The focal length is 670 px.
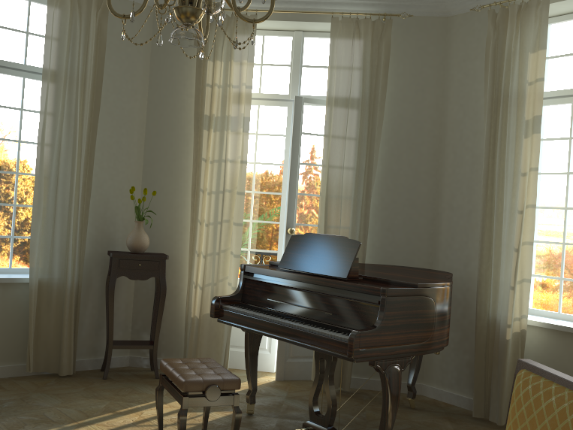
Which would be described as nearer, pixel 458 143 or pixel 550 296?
pixel 550 296

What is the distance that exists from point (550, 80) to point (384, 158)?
61.6 inches

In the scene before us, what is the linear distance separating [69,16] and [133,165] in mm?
1451

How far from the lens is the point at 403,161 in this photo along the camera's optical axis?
6206mm

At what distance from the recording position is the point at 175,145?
641 centimetres

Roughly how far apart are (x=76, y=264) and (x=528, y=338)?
388 centimetres

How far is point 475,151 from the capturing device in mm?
5866

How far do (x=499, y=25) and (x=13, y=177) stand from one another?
4427 millimetres

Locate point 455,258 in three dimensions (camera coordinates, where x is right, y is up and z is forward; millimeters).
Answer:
(1505, -391, 5969)

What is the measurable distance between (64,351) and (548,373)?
4.60 m

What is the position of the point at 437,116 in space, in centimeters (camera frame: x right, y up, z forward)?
(139, 91, 618)

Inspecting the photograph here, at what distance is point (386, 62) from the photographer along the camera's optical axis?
606cm

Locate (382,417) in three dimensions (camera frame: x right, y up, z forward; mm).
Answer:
(586, -1234, 4082)

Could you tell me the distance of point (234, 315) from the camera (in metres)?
4.81

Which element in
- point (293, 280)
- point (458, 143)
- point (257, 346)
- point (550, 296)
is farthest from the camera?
point (458, 143)

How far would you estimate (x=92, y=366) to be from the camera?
618 cm

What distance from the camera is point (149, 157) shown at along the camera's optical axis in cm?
644

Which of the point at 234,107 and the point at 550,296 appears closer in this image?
the point at 550,296

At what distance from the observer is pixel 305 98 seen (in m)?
6.33

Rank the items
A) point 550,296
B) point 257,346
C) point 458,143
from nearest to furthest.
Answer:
point 257,346
point 550,296
point 458,143

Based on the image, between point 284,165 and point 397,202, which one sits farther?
point 284,165

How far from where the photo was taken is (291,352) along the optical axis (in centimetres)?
634

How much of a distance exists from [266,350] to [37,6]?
12.8 ft
